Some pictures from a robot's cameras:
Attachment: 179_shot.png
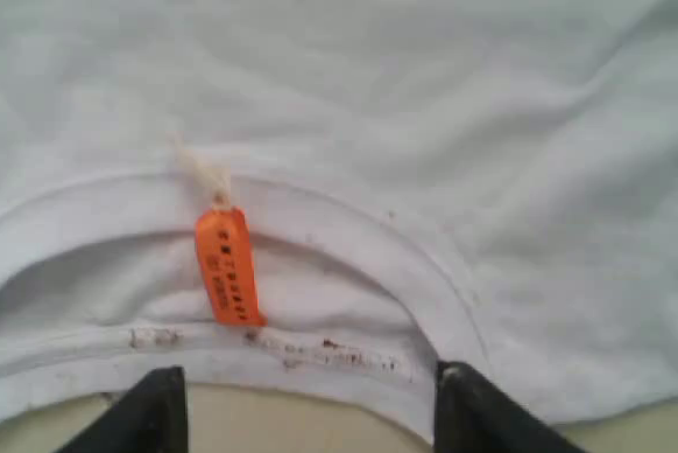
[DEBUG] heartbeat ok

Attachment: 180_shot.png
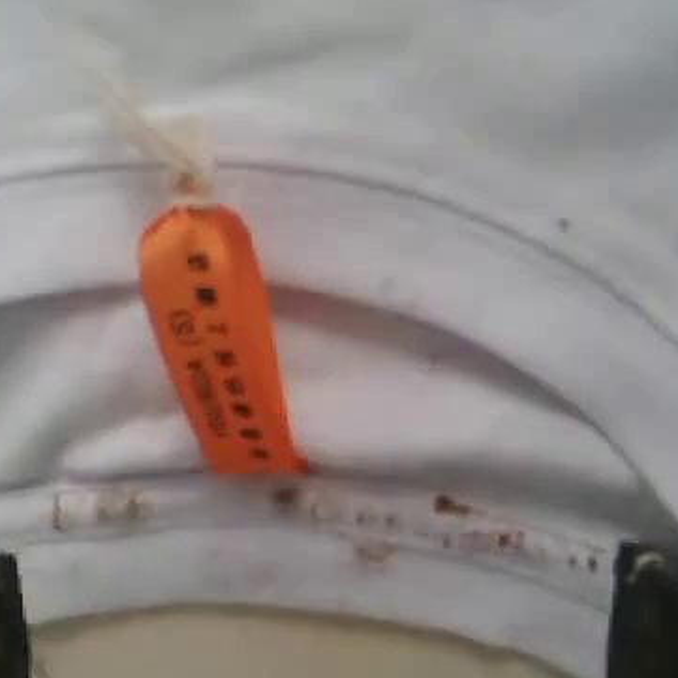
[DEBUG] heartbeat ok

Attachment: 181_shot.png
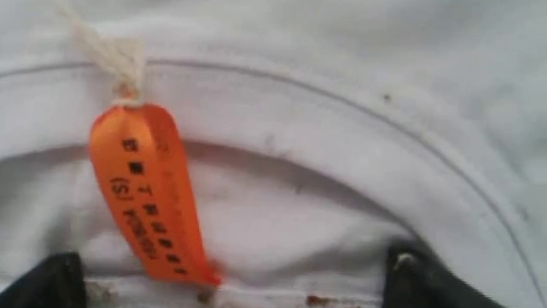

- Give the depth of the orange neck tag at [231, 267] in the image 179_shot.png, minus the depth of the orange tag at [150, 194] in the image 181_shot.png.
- 79 mm
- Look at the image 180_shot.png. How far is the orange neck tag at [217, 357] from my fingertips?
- 41 mm
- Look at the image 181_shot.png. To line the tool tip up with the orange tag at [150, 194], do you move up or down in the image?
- up
